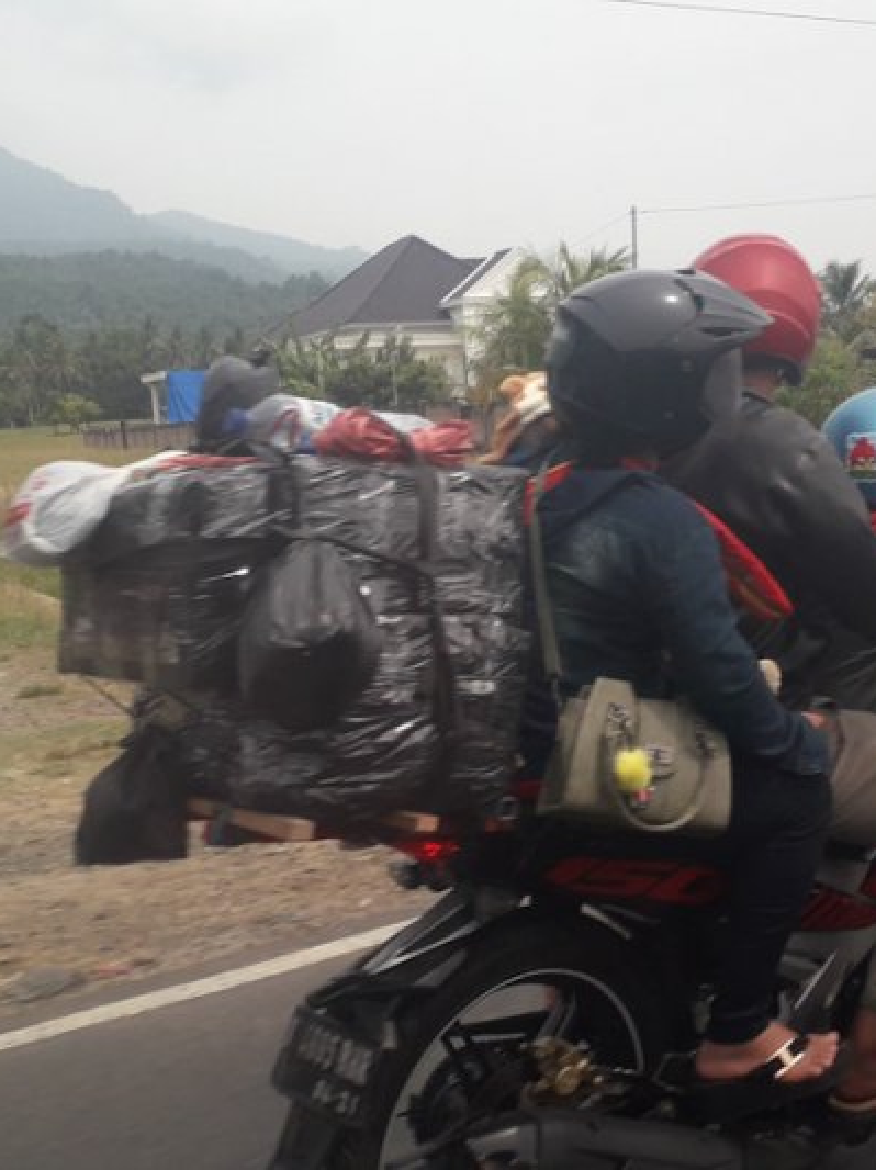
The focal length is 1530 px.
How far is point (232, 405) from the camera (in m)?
3.39
